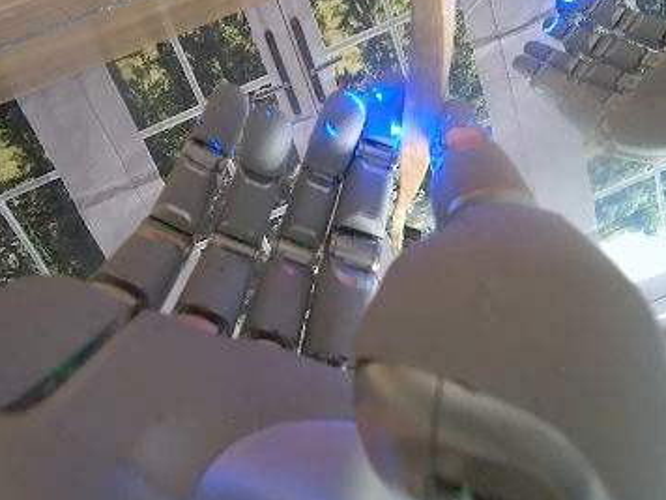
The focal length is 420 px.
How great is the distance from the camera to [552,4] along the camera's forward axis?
2.225ft

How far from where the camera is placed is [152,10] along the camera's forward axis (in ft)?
1.526

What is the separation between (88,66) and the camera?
0.619 m

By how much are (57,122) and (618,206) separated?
99.8 cm

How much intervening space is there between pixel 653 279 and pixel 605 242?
0.460 feet

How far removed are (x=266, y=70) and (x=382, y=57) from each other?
0.626ft

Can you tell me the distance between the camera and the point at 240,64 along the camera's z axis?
666 mm

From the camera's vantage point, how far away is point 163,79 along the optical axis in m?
0.664

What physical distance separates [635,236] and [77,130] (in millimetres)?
1021

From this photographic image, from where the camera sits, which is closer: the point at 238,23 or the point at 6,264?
the point at 238,23

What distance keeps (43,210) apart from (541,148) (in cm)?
87.5

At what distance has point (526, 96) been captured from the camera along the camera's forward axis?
718 millimetres

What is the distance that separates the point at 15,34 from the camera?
387mm

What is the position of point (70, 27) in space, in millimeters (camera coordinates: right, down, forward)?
(-268, -210, 422)

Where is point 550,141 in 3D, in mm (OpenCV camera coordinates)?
(389, -180, 744)

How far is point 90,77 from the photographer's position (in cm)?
65.4

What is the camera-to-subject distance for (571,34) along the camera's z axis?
0.374 m

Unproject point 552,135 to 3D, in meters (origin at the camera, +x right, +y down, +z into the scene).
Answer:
(0.391, -0.189, 0.741)

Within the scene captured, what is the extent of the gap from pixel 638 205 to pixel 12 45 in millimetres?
981
